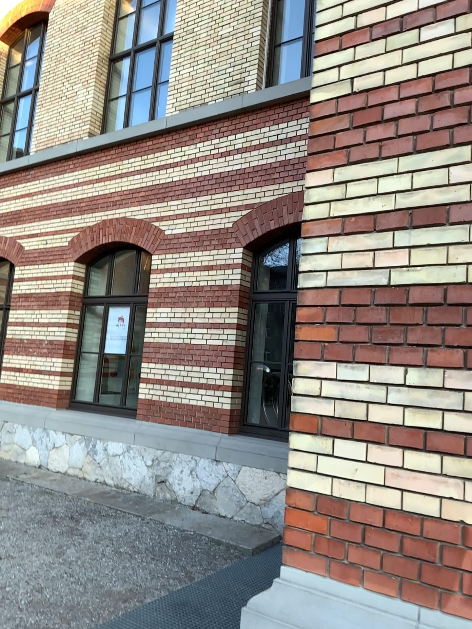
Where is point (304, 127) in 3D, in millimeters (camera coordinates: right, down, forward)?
(311, -802, 2328)

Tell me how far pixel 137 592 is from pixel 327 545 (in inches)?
109

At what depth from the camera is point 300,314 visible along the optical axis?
6.87ft

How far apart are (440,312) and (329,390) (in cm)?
49

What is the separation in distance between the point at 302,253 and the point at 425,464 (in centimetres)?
91

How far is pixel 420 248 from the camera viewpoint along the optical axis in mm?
1846

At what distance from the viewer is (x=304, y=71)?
89.9 inches

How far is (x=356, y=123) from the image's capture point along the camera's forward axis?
6.80ft

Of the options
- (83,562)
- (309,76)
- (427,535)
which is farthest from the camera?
(83,562)

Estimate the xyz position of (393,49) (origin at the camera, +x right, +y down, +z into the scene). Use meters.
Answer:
(0.62, -1.01, 2.04)

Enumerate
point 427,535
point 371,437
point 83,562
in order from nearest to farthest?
1. point 427,535
2. point 371,437
3. point 83,562

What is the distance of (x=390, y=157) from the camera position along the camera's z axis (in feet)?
6.46

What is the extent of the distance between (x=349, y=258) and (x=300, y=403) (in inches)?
23.3

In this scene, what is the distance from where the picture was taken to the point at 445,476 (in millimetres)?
1690

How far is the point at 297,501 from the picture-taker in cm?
198

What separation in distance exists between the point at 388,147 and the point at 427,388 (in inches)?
35.8

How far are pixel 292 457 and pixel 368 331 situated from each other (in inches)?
22.4

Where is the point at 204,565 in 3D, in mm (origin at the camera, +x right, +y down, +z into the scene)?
(-263, 2179, 4422)

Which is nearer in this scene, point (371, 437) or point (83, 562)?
point (371, 437)

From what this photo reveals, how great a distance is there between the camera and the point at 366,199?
200 cm

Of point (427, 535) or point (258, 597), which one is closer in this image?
point (427, 535)

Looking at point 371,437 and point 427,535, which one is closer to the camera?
point 427,535

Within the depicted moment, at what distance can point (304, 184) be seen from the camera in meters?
2.19
